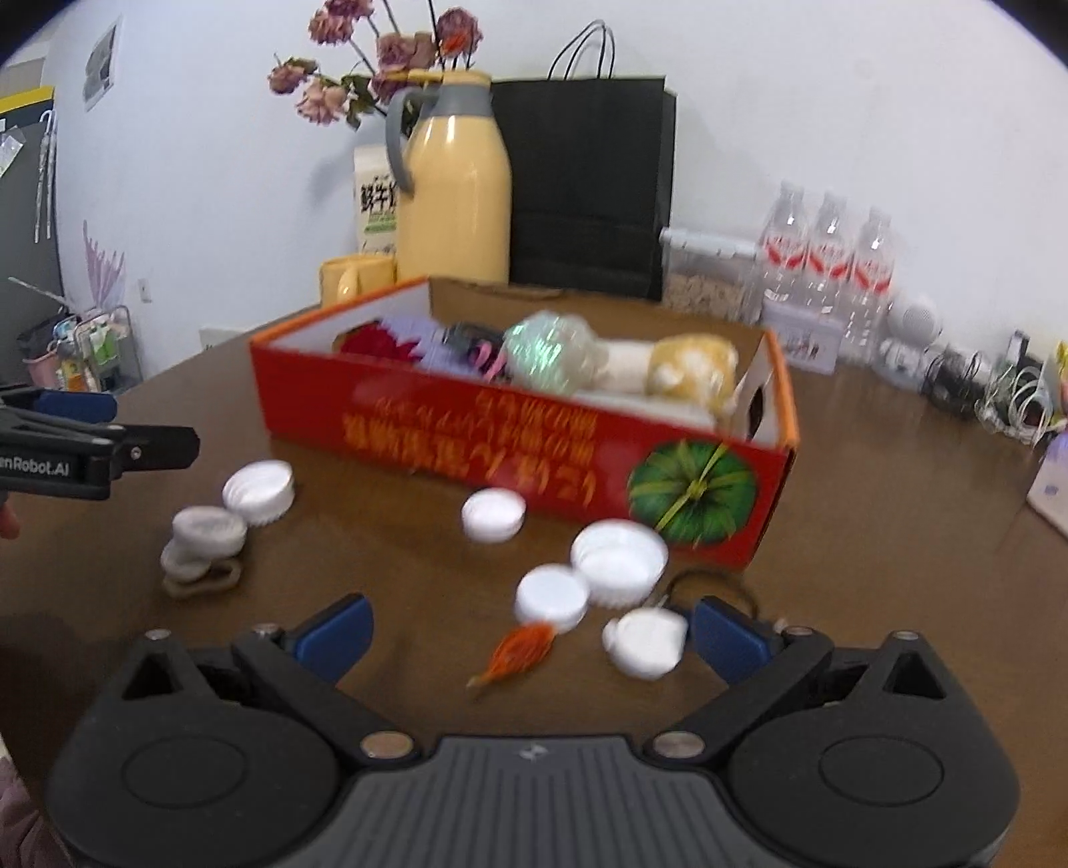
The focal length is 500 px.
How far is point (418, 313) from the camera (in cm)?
45.6
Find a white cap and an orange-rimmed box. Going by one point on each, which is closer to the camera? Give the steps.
White cap: pixel (551, 591), depth ≈ 20.4 cm
Orange-rimmed box: pixel (584, 462), depth ≈ 23.1 cm
Comparison: 20.4 < 23.1
Closer: white cap
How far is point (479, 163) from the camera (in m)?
0.47
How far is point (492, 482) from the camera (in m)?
0.26
